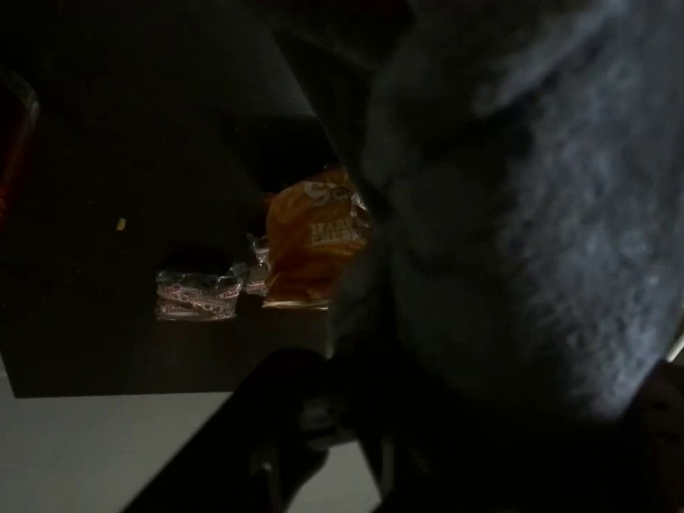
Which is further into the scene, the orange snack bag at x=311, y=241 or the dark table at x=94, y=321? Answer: The dark table.
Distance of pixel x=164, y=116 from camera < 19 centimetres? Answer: Nope.
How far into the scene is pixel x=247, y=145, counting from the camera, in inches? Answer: 17 inches.
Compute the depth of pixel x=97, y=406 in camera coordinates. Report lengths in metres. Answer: 1.02 metres.
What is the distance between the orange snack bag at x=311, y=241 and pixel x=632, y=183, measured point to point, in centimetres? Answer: 35 centimetres.
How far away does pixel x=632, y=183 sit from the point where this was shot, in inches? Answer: 3 inches.
